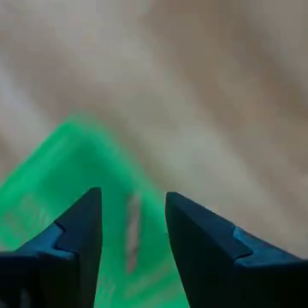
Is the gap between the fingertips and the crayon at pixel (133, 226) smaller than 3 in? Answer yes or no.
no
